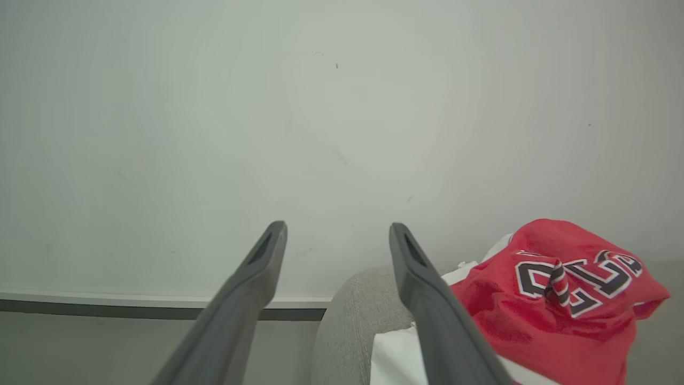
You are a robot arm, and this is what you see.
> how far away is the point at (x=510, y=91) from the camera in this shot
approximately 49.0cm
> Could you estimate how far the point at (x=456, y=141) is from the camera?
approximately 52.4cm
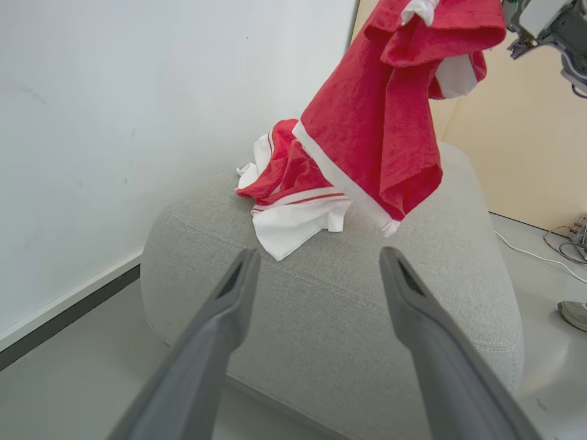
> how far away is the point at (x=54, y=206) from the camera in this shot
approximately 51.4cm
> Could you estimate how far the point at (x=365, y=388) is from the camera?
approximately 35.3cm
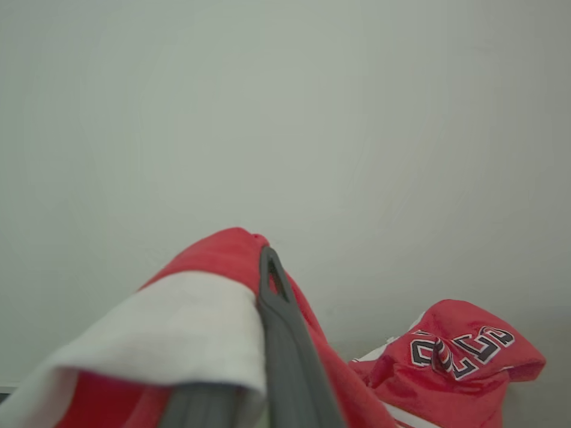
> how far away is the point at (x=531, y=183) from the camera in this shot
approximately 66.5cm
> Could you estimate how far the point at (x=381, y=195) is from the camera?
approximately 64.0cm
